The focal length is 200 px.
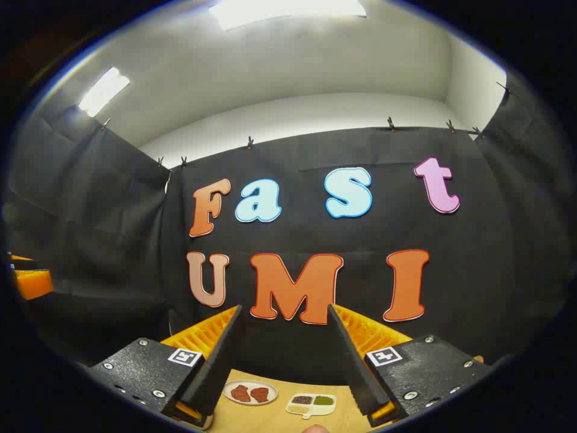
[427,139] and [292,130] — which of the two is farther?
[292,130]

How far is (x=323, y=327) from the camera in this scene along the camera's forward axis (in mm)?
578

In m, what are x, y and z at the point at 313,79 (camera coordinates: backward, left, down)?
(-1.370, -0.240, -1.477)

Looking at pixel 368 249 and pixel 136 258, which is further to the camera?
pixel 136 258

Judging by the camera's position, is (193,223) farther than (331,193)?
Yes

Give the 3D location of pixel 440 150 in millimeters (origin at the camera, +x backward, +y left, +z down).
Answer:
(-648, -729, -366)

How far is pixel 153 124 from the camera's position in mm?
1566

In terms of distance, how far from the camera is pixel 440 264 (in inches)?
20.06

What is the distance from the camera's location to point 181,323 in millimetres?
723

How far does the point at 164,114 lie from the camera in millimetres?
1492

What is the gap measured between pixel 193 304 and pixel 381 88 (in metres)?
2.527

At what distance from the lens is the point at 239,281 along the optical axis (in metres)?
0.730

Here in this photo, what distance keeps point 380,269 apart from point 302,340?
0.414 m

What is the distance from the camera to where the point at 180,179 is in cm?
99.7

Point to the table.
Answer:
(272,412)

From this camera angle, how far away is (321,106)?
1338 mm

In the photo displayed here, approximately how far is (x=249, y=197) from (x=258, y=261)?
12.72 inches

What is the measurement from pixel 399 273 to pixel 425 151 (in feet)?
2.081
